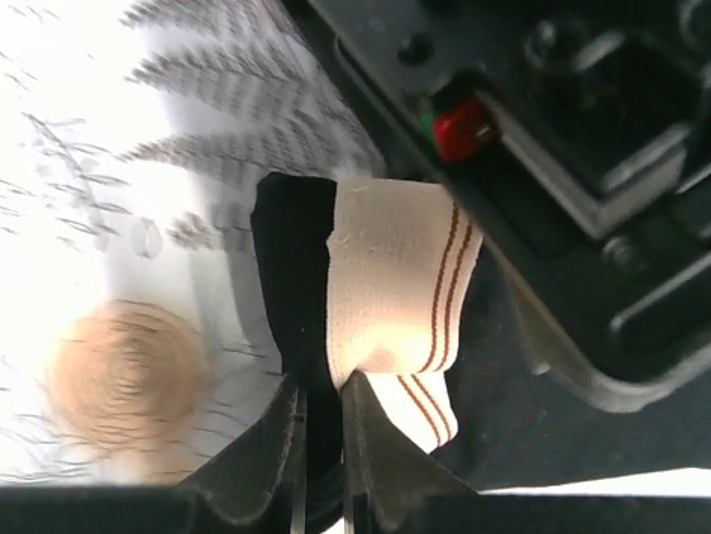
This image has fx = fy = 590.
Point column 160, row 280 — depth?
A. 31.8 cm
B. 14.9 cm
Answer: B.
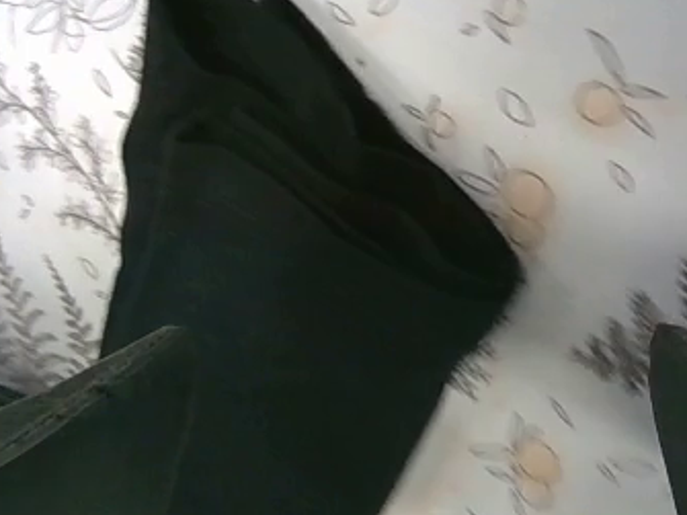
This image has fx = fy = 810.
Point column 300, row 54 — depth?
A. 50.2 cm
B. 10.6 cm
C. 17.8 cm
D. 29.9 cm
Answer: C.
